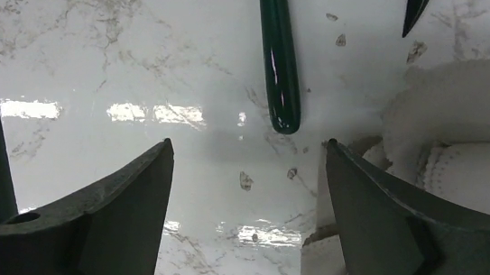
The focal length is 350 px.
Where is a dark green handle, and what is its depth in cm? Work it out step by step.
Position in the image: (282, 84)
Endpoints: (263, 44), (293, 41)
Apparent size = sqrt((293 - 263)^2 + (44 - 41)^2) = 30 px
Actual size ≈ 1.3 cm
Distance = focal length * actual size / apparent size = 350 * 1.3 / 30 = 15.2 cm
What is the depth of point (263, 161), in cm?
18.2
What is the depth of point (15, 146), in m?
0.199
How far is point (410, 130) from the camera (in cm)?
14.9
